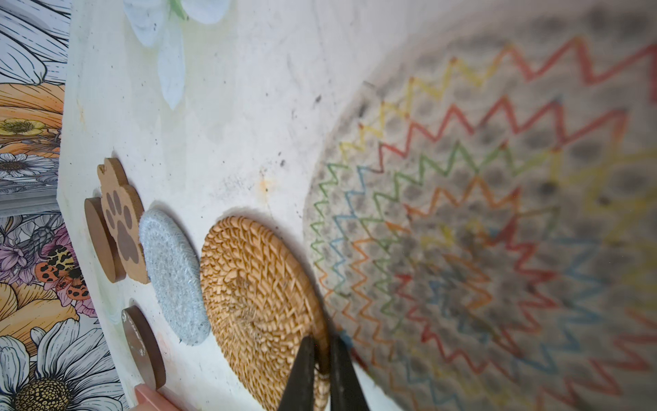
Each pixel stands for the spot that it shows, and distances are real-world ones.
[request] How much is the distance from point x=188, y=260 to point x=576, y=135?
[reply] about 18.7 cm
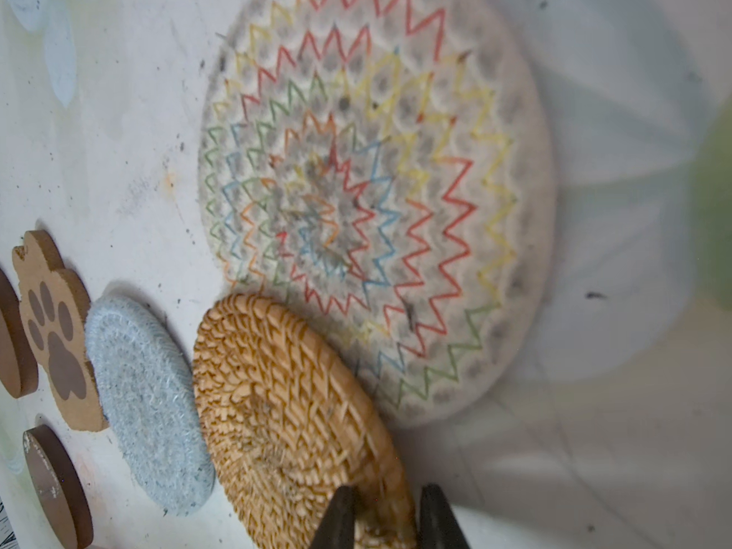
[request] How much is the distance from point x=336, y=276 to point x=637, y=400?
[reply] about 7.0 cm
